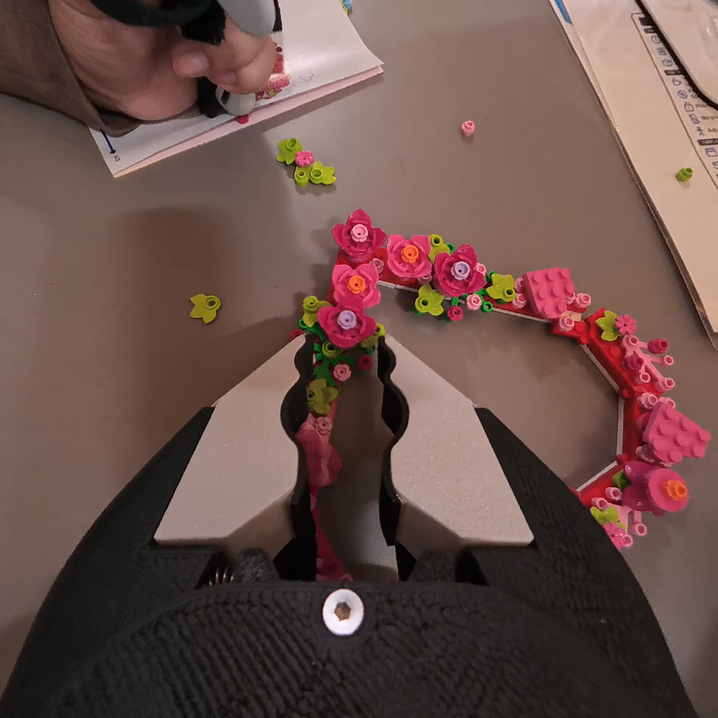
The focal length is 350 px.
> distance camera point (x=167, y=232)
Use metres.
0.179 m
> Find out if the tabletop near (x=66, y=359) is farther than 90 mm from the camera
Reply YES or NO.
YES
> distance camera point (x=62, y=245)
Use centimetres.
17.1 cm
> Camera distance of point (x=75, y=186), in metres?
0.181 m
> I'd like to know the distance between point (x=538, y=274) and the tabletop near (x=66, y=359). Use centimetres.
22.3 cm
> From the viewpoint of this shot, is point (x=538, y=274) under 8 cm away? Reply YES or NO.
NO
